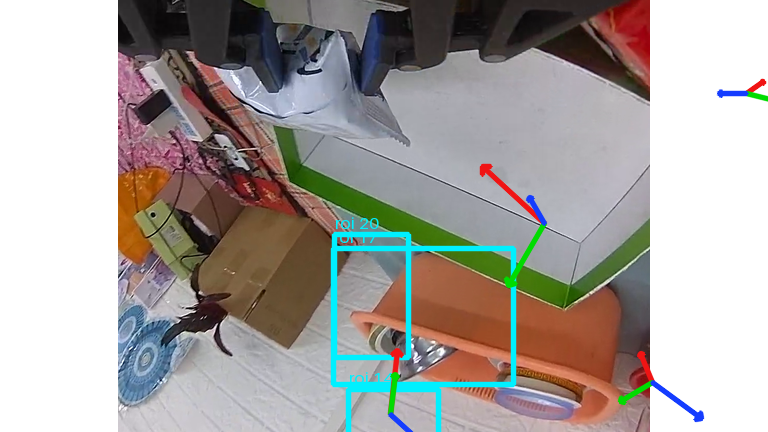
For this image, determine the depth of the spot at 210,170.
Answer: 0.825 m
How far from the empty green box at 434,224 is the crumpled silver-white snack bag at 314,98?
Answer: 0.210 m
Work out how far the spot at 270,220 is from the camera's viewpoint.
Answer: 0.818 m
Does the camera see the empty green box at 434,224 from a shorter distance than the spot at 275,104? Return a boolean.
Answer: False
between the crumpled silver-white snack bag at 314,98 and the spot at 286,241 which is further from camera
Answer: The spot at 286,241
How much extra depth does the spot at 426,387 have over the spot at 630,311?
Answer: 0.218 m
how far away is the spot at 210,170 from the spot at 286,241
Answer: 0.268 m
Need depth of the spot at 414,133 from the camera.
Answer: 0.316 m
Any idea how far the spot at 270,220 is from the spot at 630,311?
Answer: 0.704 m
